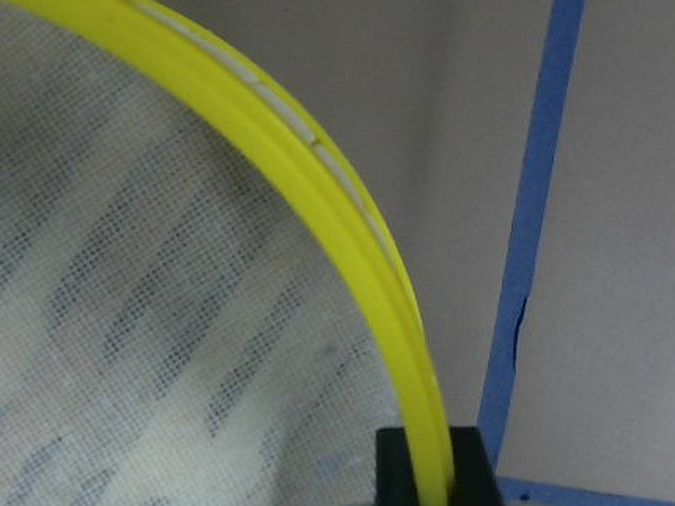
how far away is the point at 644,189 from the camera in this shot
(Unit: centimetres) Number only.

23.0

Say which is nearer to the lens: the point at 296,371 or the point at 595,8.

point at 296,371

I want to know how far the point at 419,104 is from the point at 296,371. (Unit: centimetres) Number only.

10.2

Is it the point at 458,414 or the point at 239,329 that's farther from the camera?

point at 458,414

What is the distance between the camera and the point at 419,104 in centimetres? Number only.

22.5

